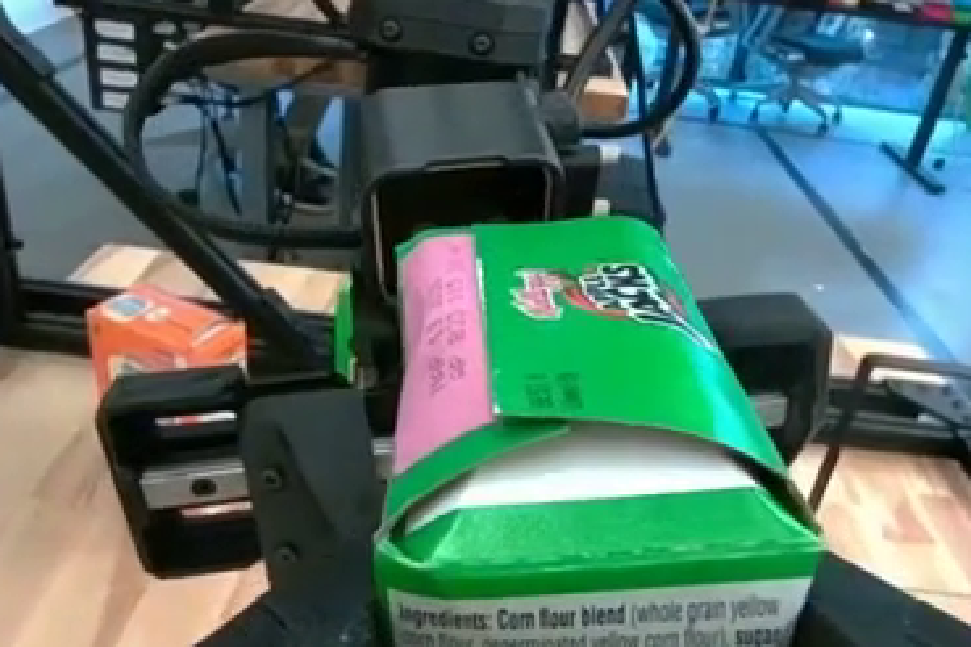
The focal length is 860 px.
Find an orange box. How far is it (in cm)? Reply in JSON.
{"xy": [153, 332], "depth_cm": 44.1}
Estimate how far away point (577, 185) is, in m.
0.207
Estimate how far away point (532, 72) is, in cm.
25.0
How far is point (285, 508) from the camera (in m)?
0.202
